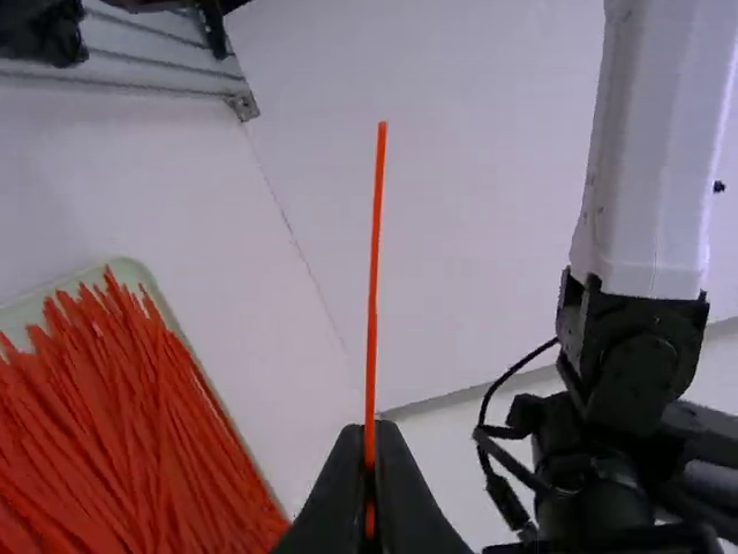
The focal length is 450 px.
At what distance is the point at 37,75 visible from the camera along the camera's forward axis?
37.7cm

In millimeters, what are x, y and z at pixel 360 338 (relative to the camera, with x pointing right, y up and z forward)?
(-20, -110, 881)

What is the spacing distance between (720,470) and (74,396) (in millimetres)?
410

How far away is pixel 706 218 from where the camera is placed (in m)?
0.220

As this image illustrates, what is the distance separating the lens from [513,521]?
27.9cm

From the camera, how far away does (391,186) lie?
0.773m

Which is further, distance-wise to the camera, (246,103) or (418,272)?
(418,272)

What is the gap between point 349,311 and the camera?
0.862 m

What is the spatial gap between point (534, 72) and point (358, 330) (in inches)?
20.93

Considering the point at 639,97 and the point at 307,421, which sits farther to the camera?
the point at 307,421

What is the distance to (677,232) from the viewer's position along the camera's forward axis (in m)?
0.221

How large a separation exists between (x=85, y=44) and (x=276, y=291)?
0.382 m

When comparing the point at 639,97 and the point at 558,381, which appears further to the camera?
the point at 558,381

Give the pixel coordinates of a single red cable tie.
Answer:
(374, 289)

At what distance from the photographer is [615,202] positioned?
226 mm

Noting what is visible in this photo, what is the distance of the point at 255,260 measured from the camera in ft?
2.151

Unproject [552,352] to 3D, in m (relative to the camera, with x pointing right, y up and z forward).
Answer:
(0.341, -0.132, 0.844)

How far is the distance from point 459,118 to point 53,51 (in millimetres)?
544
